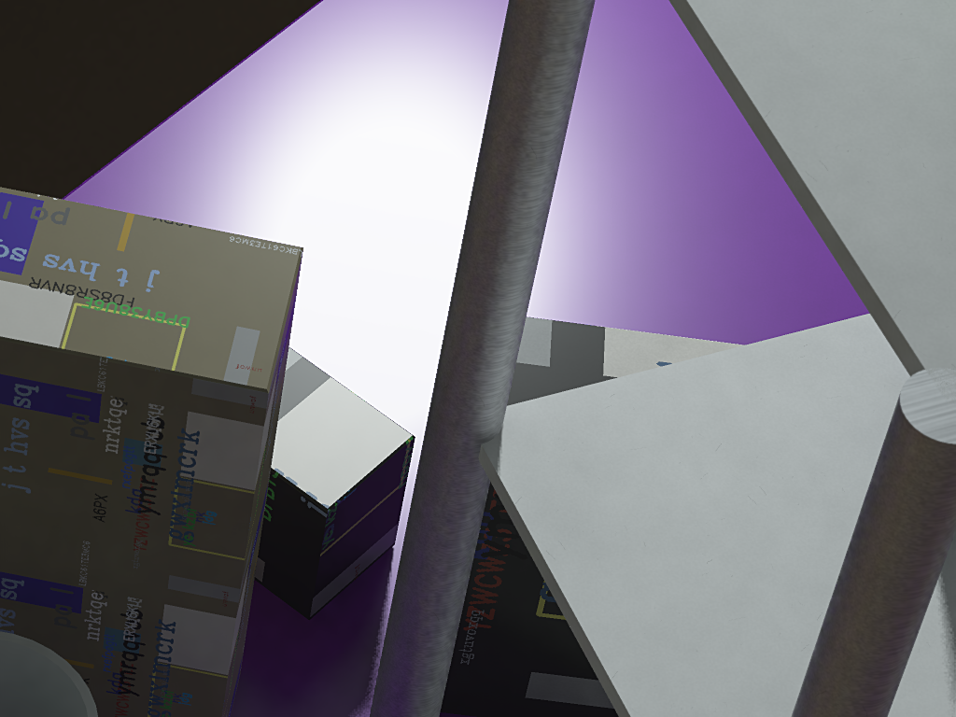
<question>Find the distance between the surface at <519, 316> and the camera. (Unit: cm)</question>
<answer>Roughly 103.6 cm</answer>
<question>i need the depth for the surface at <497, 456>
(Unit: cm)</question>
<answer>Roughly 107.1 cm</answer>
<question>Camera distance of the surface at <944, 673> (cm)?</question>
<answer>Roughly 104.2 cm</answer>
